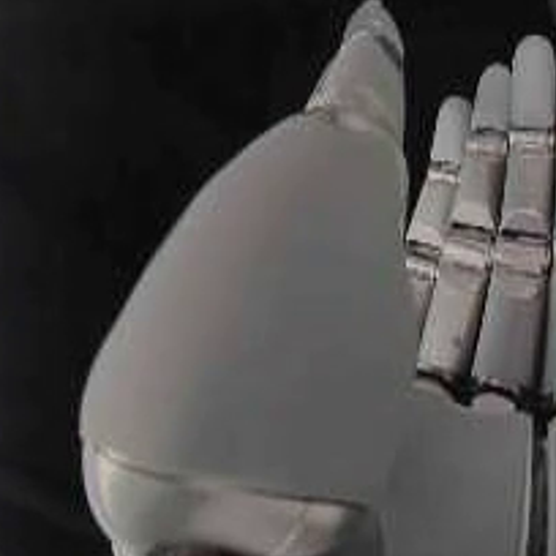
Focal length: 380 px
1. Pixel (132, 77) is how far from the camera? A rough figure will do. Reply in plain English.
Roughly 72 centimeters from the viewpoint.
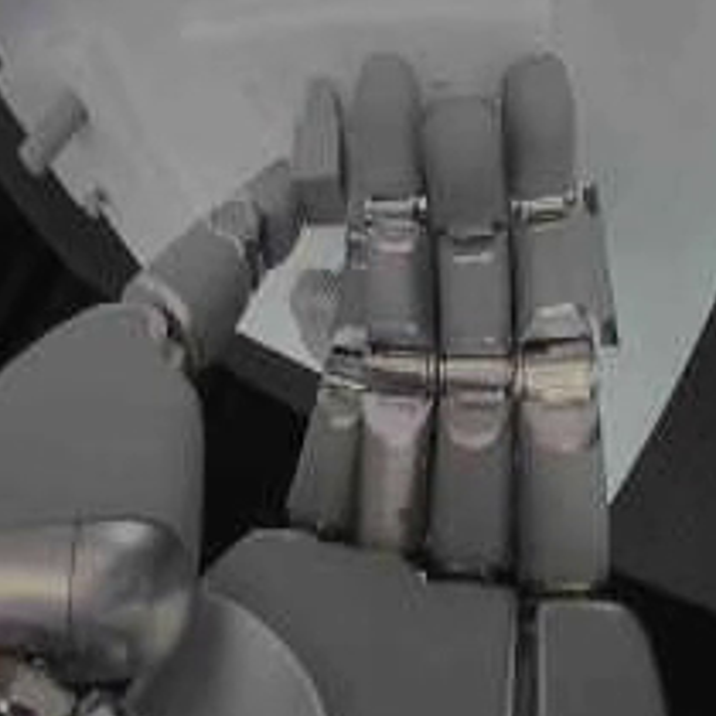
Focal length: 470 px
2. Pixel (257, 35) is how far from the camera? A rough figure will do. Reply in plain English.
Roughly 12 centimeters from the viewpoint.
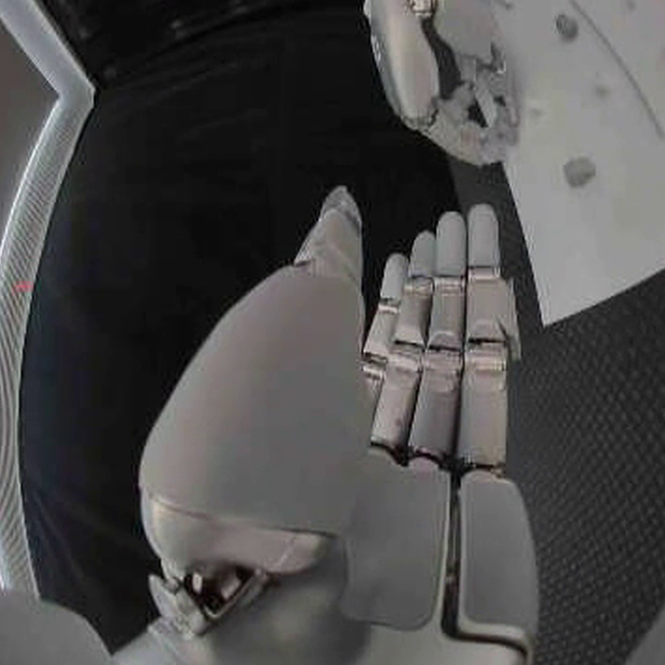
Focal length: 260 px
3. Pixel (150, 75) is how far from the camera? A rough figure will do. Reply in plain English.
Roughly 87 centimeters from the viewpoint.
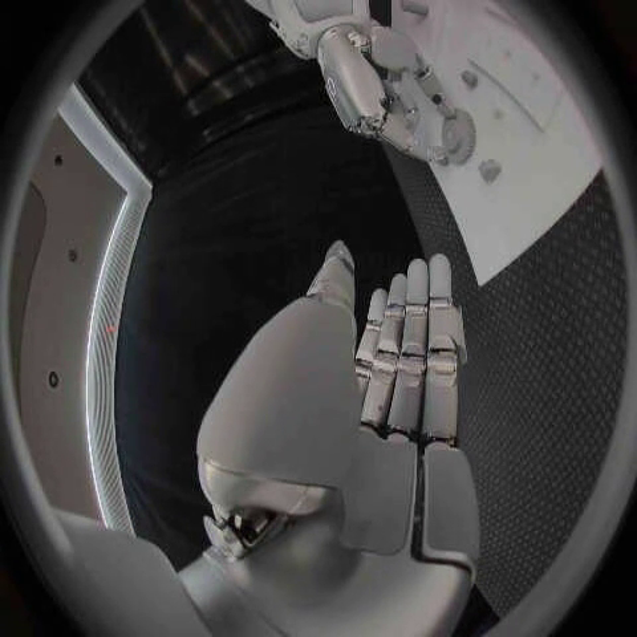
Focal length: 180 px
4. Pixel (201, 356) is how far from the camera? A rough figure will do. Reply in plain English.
Roughly 66 centimeters from the viewpoint.
